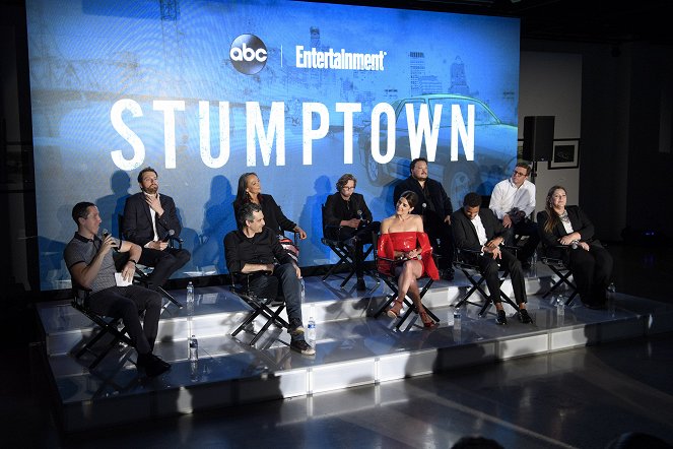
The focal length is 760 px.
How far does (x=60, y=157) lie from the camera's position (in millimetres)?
6875

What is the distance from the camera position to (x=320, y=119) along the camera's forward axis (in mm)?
8055

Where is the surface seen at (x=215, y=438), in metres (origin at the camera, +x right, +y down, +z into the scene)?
(-0.74, 1.32, 4.70)

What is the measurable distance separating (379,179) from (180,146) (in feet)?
7.49

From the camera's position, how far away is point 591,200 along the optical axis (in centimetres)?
1163

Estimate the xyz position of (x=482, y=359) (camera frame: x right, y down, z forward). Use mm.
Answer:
(1182, 1088, 6176)

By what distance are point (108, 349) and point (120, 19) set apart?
3160mm

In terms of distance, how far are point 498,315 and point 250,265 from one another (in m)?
2.28

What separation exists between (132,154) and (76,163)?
51 centimetres

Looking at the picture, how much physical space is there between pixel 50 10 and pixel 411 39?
3.80m

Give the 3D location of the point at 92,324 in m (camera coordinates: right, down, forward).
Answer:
(-1.98, 0.81, 6.20)

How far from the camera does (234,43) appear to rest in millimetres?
7527

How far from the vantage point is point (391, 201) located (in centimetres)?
860

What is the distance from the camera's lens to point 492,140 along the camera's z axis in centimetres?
912

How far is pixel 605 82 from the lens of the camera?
37.6 feet

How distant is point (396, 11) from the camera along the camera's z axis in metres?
8.40

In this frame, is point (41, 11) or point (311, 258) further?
point (311, 258)

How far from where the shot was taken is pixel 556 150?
1105cm

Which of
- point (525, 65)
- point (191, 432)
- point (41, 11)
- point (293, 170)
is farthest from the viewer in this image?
point (525, 65)

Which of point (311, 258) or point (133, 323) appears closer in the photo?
point (133, 323)

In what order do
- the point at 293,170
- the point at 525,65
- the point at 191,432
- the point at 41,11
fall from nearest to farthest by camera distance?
the point at 191,432 < the point at 41,11 < the point at 293,170 < the point at 525,65

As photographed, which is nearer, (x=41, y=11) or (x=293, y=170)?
(x=41, y=11)

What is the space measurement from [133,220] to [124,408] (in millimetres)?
2160
